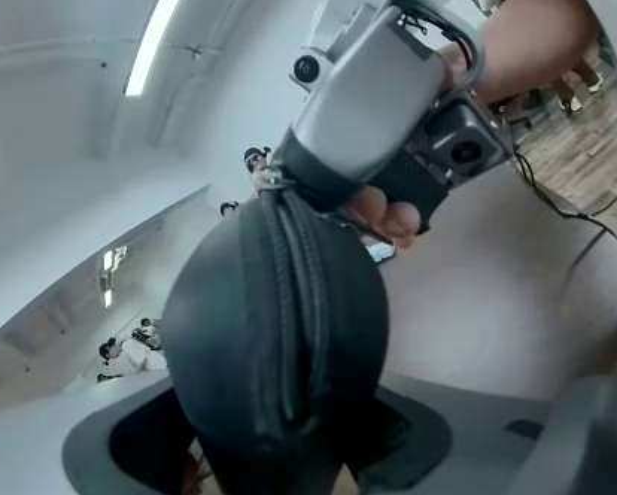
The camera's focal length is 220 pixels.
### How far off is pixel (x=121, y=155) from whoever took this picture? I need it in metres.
2.37m.

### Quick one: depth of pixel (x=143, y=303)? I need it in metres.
4.76m.

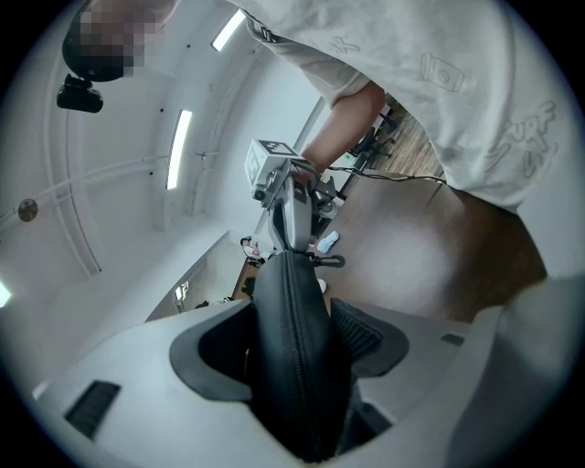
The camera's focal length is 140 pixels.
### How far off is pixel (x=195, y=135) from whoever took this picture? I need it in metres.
1.98m.

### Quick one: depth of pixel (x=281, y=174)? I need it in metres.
0.19m.

